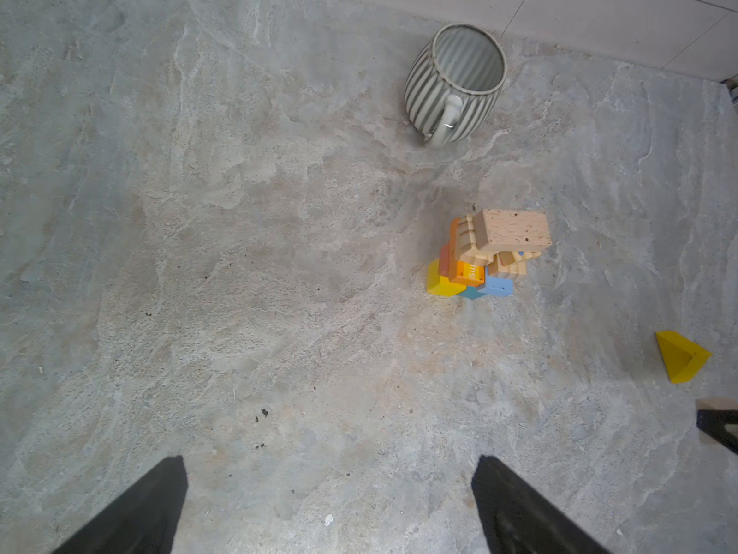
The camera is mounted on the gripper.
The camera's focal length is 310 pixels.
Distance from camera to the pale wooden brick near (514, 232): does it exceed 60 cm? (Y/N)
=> N
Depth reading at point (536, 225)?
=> About 28.1 cm
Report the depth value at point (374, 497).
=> About 27.6 cm
